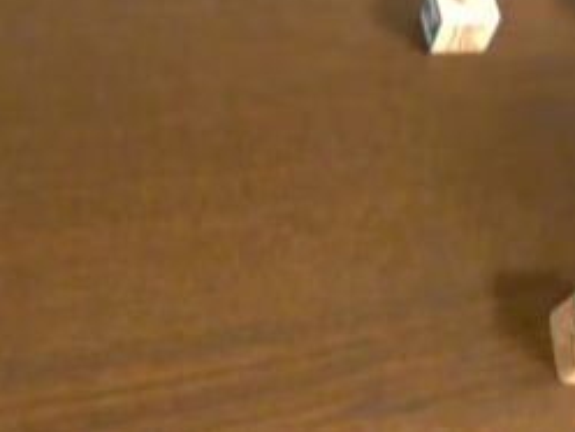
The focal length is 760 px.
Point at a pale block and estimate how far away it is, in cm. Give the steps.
Location: (460, 8)
Opposite edges: (420, 13), (499, 13)
Size in pixels = 499 − 420 = 79 px
Real size ≈ 4.0 cm
Distance = focal length × real size ÷ size in pixels = 760 × 4.0 ÷ 79 = 38.5 cm
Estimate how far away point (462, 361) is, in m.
0.318
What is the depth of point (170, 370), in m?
0.314
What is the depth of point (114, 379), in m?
0.311
